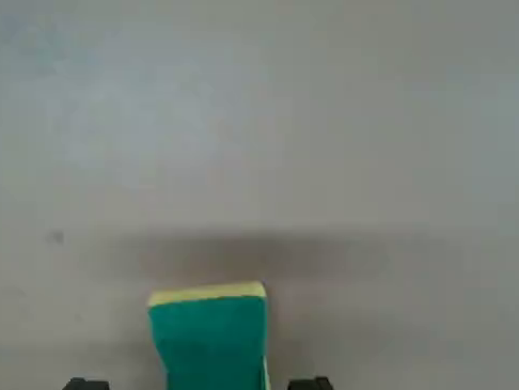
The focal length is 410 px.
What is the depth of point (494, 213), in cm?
25.8
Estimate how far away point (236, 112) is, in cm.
24.2
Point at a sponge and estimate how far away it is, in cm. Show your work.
Pixel: (208, 328)
Endpoints: (167, 373), (265, 365)
Span in pixels = √((265 − 167)² + (373 − 365)²) = 98 px
Real span ≈ 5.8 cm
Depth = focal length × real span / span in pixels = 410 × 5.8 / 98 = 24.3 cm
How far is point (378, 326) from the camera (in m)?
0.269
